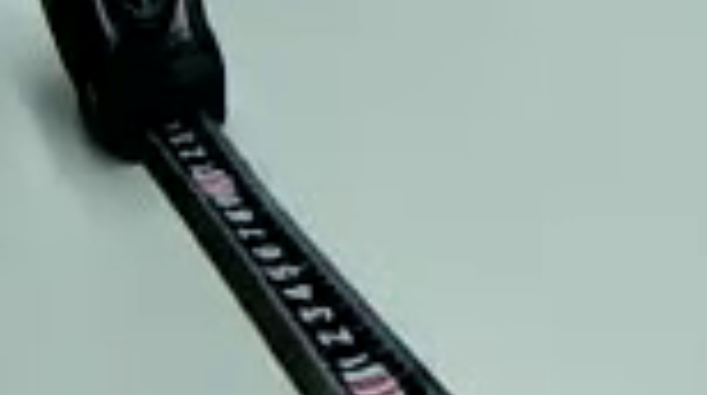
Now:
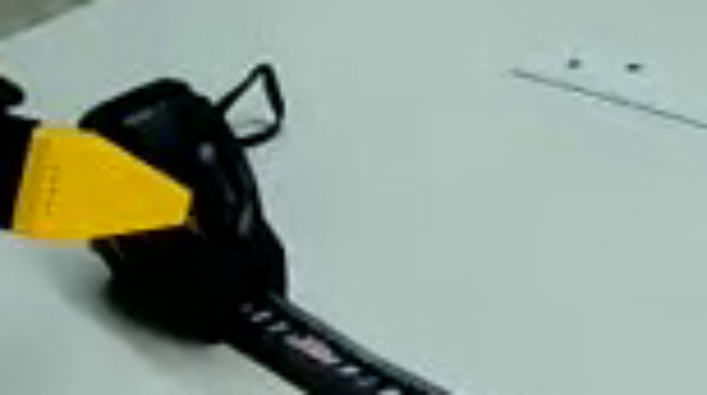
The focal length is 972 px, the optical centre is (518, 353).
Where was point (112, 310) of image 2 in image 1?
[52, 105]
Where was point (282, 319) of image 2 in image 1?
[202, 145]
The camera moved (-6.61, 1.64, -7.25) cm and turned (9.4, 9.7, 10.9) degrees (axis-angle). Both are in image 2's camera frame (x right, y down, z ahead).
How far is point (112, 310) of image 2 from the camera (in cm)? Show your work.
Match in image 1: (52, 105)
Lens distortion: too large to triangulate
Depth ≈ 36.9 cm
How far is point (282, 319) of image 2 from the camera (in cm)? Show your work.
Match in image 1: (202, 145)
Lens distortion: too large to triangulate
Depth ≈ 34.5 cm
